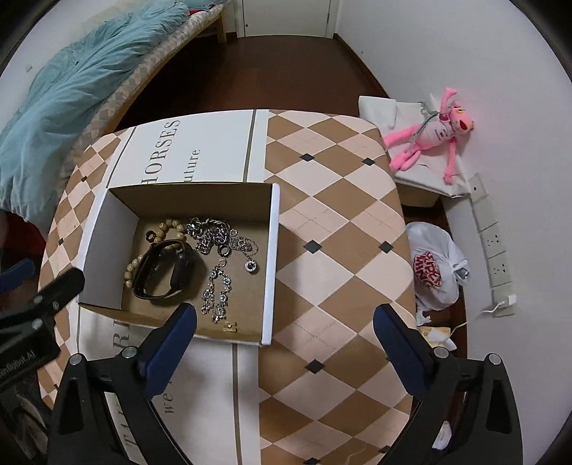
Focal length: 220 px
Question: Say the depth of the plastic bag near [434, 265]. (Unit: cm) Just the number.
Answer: 47.7

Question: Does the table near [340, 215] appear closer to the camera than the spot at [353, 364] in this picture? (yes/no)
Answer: No

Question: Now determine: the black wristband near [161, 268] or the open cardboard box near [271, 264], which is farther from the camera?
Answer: black wristband

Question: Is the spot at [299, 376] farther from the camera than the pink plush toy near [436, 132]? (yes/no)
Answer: No

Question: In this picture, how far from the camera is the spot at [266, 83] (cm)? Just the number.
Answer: 103.2

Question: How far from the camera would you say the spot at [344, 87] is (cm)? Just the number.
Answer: 105.2

